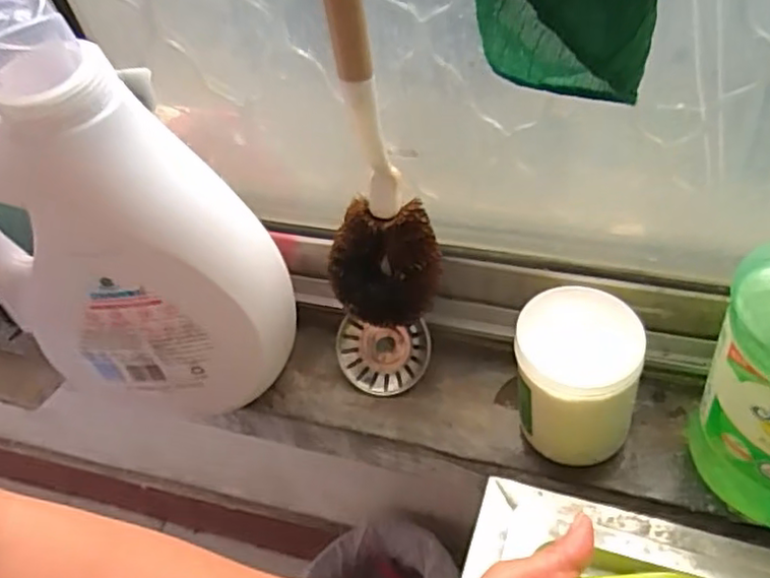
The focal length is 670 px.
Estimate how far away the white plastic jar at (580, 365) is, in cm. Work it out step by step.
Edge pixels: (579, 286), (579, 467)
Actual size: about 12.6 cm
Apparent size = 467 - 286 = 181 px
Distance from the camera = focal length * actual size / apparent size = 670 * 12.6 / 181 = 46.6 cm
